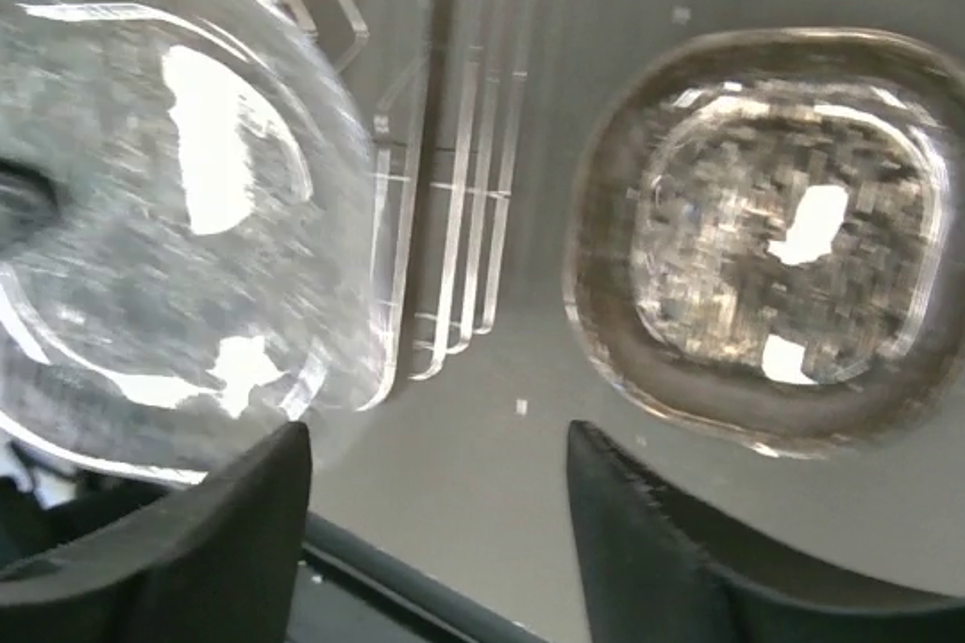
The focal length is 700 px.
Q: What's the sideways correction so the jaws line up with the brown-tinted squarish plate at x=787, y=236? (in cm) Positive means right.
A: 12.7
Q: In this picture, the held plate at x=134, y=209 is left of the gripper or right?
A: left
Q: Is the held plate at x=134, y=209 beyond where the jaws end up after a 3 centimeters advance along their pointing direction?
A: yes
